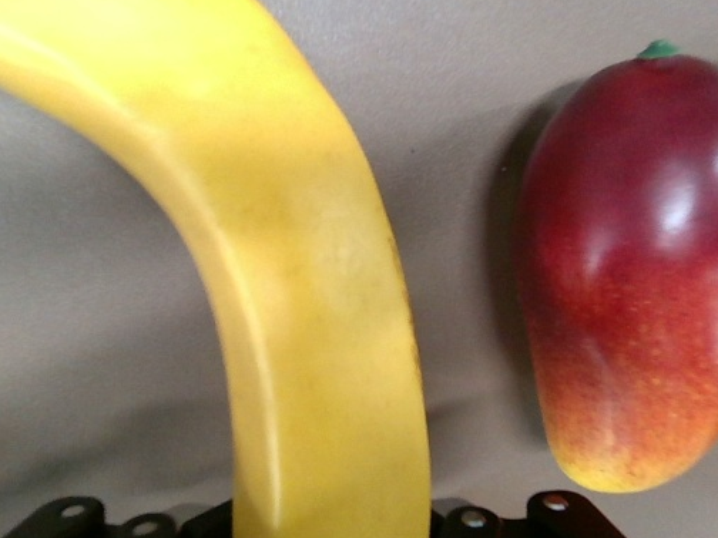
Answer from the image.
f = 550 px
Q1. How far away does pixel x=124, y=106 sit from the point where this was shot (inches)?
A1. 3.1 inches

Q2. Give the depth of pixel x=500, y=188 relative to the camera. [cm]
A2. 16.5 centimeters

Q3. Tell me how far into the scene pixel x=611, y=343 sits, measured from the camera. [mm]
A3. 130 millimeters

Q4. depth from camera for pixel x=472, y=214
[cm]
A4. 16.5 centimeters

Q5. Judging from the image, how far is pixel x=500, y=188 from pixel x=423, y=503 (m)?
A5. 0.099 meters

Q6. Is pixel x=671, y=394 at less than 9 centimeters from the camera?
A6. nope

